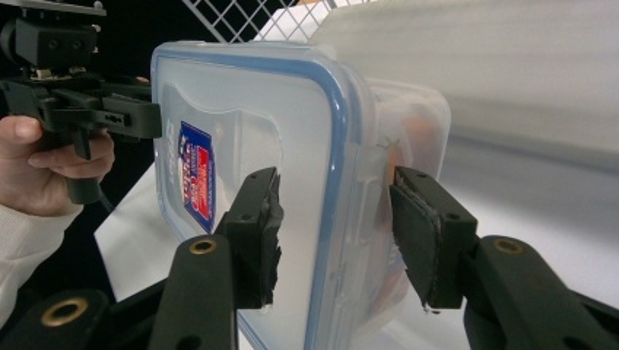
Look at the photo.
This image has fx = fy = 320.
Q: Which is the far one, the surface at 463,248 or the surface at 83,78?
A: the surface at 83,78
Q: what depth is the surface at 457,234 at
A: approx. 0.071 meters
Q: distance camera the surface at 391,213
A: approx. 0.102 meters
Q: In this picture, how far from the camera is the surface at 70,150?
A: approx. 0.246 meters
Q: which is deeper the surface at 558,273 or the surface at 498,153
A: the surface at 498,153
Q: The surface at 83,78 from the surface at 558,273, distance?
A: approx. 0.341 meters
